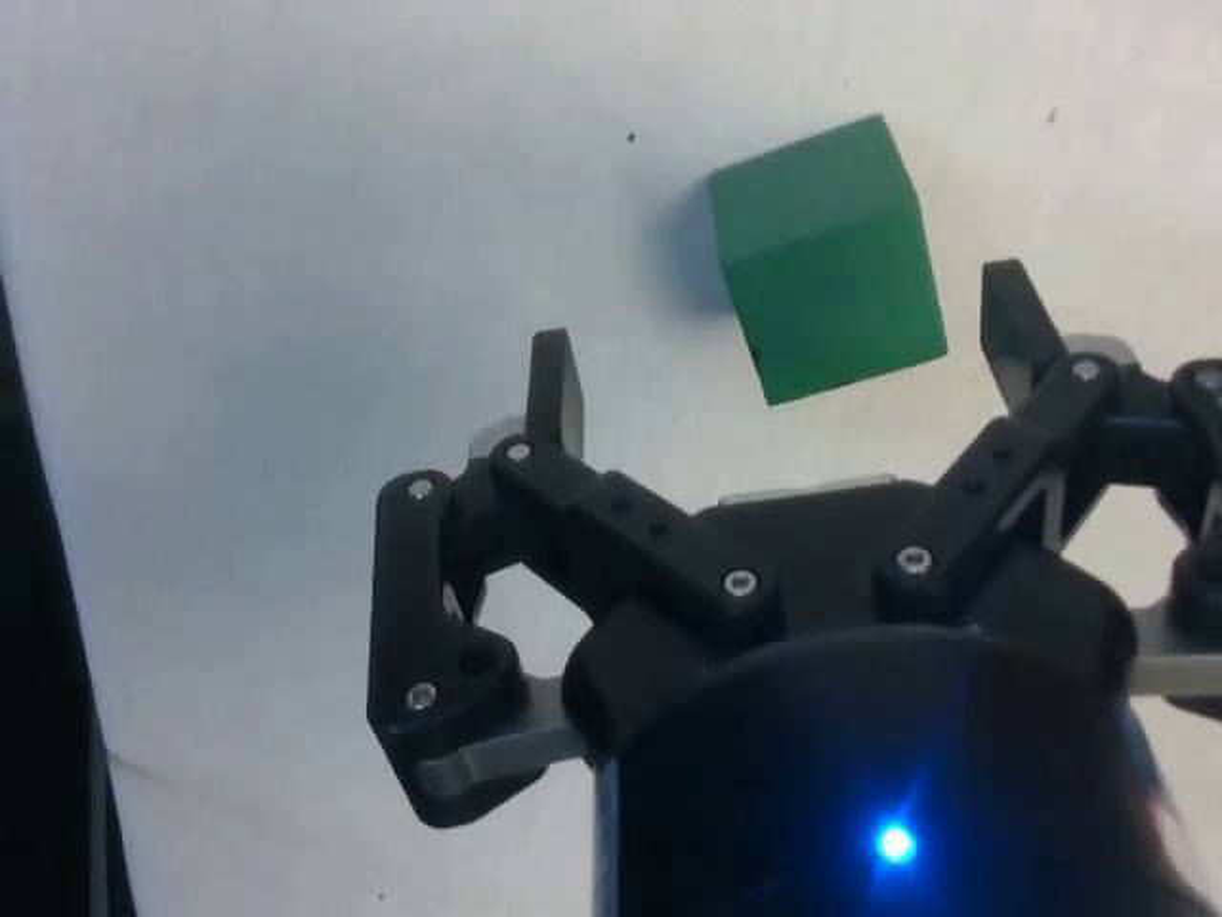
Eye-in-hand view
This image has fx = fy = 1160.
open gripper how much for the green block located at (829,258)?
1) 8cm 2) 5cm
2)
